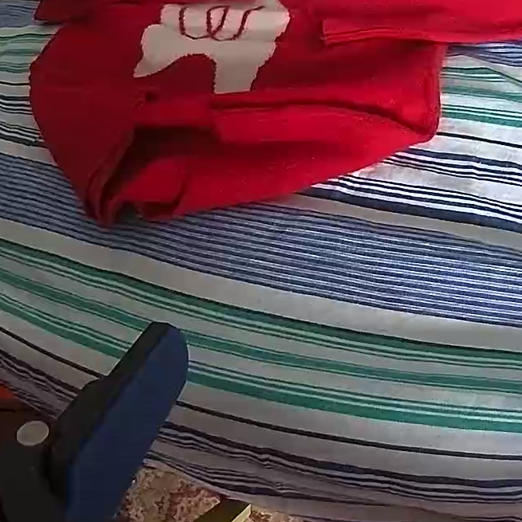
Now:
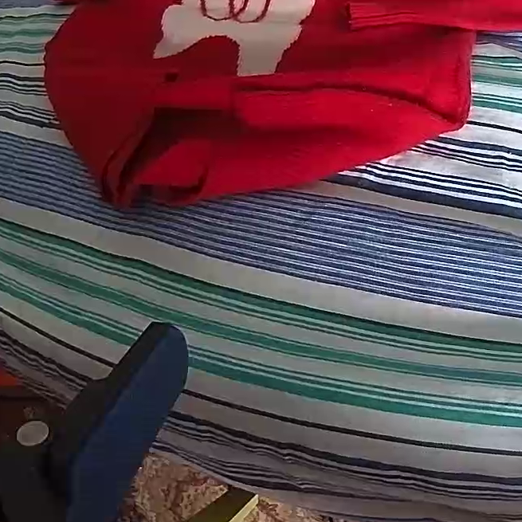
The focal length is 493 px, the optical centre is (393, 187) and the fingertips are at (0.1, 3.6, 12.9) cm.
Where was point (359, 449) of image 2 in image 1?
[334, 453]
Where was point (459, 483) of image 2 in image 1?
[433, 486]
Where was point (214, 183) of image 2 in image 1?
[193, 198]
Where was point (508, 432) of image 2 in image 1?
[481, 435]
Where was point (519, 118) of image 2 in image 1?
[489, 128]
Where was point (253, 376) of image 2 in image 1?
[232, 384]
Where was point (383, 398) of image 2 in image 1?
[358, 403]
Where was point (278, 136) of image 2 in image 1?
[254, 152]
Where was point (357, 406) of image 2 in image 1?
[333, 412]
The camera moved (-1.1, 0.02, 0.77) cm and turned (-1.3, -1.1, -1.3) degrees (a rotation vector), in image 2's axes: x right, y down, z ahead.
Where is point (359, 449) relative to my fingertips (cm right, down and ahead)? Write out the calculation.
Match in image 1: (334, 453)
Lens distortion: too large to triangulate
Depth ~ 21.4 cm
Right of the camera ~ -1.6 cm
Down from the camera ~ 12.7 cm
Offset = (right, down, depth) - fingertips = (-1.6, 12.7, 21.4) - (0.1, 3.6, 12.9) = (-1.7, 9.1, 8.5) cm
Would closing now pinch that exact spot? no
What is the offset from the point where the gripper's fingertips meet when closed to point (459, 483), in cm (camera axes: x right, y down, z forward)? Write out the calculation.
Match in image 1: (433, 486)
Lens distortion: too large to triangulate
Depth ~ 20.7 cm
Right of the camera ~ 3.2 cm
Down from the camera ~ 14.4 cm
Offset = (right, down, depth) - fingertips = (3.2, 14.4, 20.7) - (0.1, 3.6, 12.9) = (3.1, 10.8, 7.8) cm
Would closing now pinch that exact spot? no
